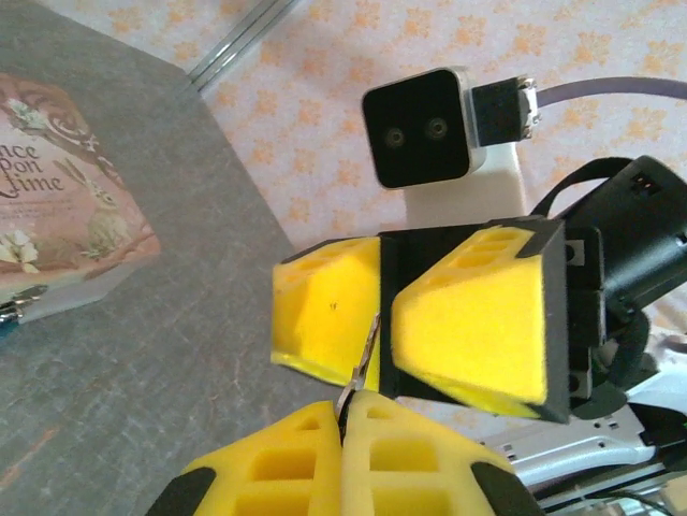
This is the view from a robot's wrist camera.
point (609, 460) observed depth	0.400 metres
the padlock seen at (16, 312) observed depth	0.268 metres
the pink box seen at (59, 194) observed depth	0.310 metres
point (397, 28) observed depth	0.739 metres
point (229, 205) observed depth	0.690 metres
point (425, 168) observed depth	0.170 metres
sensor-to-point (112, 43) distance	0.661 metres
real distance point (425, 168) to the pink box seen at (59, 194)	0.279 metres
